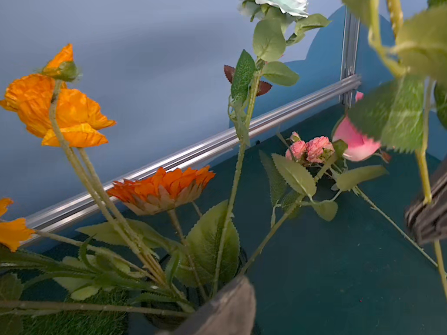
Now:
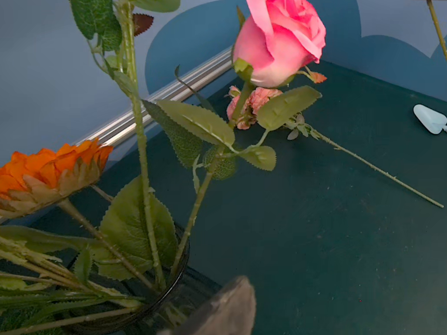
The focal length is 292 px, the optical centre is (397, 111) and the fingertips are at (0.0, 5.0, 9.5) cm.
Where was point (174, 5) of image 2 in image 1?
[291, 82]
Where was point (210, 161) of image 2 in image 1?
[287, 204]
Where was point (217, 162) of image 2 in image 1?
[295, 206]
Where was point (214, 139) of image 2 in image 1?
[300, 189]
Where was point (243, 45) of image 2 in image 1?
[345, 132]
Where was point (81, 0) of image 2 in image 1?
[238, 73]
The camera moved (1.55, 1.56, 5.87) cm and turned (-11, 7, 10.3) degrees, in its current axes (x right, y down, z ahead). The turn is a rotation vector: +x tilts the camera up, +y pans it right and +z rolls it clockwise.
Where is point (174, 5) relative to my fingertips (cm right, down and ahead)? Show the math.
Match in image 1: (291, 82)
Lens distortion: small
With the camera's turn undone = (291, 82) rotated by (11, -7, -10.3) degrees = (235, 45)
Parallax in x = 235 - 174 = 61 px
Pixels from centre = 235 - 397 = -162 px
Depth = (focal length * move right - pixels from centre * move ahead) / parallax = (292 * 1.55 - (-162) * 5.87) / 61 = (452.6 - (-950.94)) / 61 = 1403.54 / 61 = 23.0 cm
Right of the camera ~ -17.6 cm
Down from the camera ~ -7.9 cm
Offset = (right, down, depth) - fingertips = (-17.6, -7.9, 23.0) - (0.0, 5.0, 9.5) = (-17.6, -12.9, 13.5) cm
Between the fingers? no
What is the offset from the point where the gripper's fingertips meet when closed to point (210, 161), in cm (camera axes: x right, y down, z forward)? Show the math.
Match in image 1: (287, 204)
Lens distortion: small
With the camera's turn undone = (287, 204) rotated by (11, -7, -10.3) degrees = (265, 170)
Parallax in x = 265 - 210 = 55 px
Pixels from centre = 265 - 397 = -132 px
Depth = (focal length * move right - pixels from centre * move ahead) / parallax = (292 * 1.55 - (-132) * 5.87) / 55 = (452.6 - (-774.84)) / 55 = 1227.44 / 55 = 22.3 cm
Right of the camera ~ -14.3 cm
Down from the camera ~ 3.5 cm
Offset = (right, down, depth) - fingertips = (-14.3, 3.5, 22.3) - (0.0, 5.0, 9.5) = (-14.3, -1.5, 12.8) cm
Between the fingers? no
